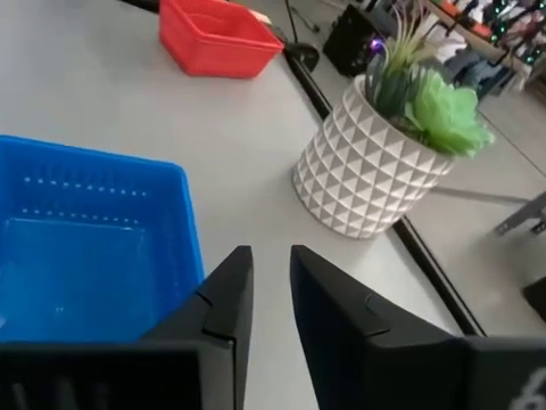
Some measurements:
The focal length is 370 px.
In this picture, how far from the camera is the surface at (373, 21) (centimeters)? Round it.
344
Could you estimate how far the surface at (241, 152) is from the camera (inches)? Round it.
16
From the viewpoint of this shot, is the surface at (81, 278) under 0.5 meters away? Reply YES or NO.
YES
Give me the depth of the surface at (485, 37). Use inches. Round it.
127
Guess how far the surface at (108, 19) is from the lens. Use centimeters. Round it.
46
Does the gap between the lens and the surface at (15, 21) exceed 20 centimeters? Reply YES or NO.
YES
